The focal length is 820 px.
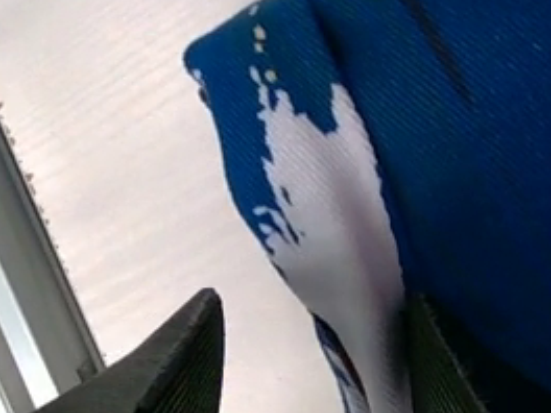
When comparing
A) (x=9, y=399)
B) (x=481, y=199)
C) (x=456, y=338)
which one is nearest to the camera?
(x=456, y=338)

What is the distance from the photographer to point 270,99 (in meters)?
0.15

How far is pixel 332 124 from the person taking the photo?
151 mm

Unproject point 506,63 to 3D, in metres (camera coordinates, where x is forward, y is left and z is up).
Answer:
(0.145, -0.041, 0.026)

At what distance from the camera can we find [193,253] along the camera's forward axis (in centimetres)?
20.1

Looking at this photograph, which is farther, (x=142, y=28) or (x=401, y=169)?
(x=142, y=28)

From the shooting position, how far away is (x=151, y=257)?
20.7 centimetres

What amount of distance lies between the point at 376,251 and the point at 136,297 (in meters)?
0.08

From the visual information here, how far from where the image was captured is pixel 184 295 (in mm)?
203

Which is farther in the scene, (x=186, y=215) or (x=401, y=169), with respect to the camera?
(x=186, y=215)

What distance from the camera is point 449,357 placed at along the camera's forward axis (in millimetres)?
114

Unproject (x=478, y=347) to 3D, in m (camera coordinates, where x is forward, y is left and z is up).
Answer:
(0.120, -0.030, -0.021)

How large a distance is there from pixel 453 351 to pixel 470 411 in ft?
0.07

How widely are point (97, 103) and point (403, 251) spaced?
0.10 m

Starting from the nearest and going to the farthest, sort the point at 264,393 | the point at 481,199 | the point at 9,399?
the point at 481,199 < the point at 264,393 < the point at 9,399

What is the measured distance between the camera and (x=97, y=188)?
0.698 feet

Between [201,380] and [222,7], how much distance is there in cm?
11.0

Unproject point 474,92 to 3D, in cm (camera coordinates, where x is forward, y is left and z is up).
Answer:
(14.7, -3.6, 2.1)

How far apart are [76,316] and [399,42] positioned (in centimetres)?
11.9

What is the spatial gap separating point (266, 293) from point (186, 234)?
0.99 inches

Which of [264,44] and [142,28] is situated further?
[142,28]

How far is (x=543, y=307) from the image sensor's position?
0.15 m

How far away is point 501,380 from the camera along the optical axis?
106 mm
